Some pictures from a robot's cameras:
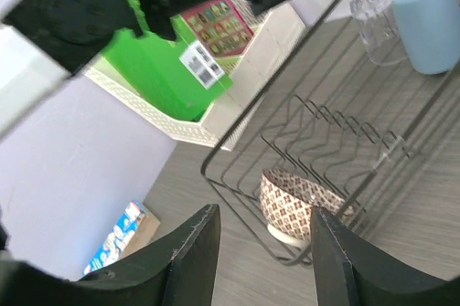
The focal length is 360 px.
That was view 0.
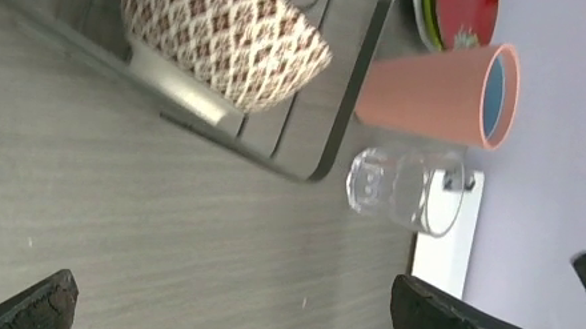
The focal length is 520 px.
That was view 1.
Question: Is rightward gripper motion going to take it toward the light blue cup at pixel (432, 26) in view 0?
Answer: yes

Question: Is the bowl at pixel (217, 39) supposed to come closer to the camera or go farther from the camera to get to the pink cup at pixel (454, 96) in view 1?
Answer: farther

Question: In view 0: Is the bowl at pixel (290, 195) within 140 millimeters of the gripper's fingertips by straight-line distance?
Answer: no

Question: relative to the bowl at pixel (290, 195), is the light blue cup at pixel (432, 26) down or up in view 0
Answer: up

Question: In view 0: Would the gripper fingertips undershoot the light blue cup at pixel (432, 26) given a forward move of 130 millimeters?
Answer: yes

